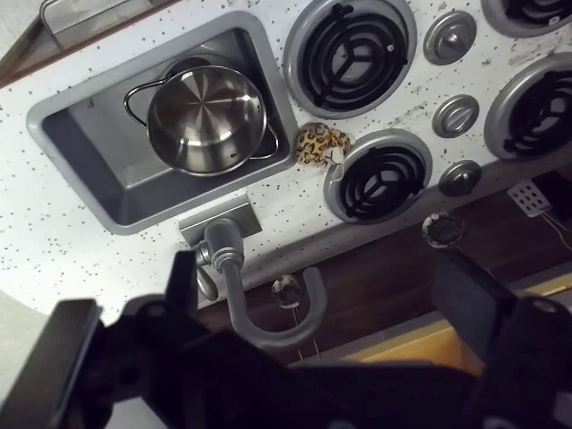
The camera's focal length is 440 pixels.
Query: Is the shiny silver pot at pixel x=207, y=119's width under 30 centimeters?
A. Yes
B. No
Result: A
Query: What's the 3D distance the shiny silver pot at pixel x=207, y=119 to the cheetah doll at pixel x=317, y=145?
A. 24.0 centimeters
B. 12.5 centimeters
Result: B
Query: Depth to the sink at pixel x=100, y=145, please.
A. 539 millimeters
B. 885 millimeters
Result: A
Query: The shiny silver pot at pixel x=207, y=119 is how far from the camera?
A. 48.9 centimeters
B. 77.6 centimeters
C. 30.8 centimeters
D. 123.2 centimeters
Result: A
